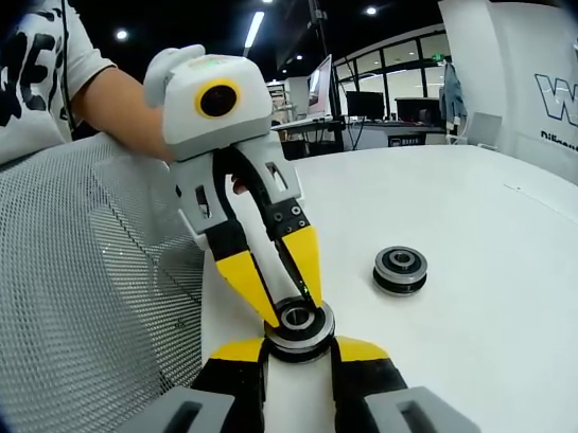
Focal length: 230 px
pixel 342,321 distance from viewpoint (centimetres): 13.2
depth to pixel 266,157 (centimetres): 14.4
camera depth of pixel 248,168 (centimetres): 14.4
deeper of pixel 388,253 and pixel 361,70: pixel 361,70
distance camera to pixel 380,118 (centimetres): 241.9
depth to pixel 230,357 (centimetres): 8.1
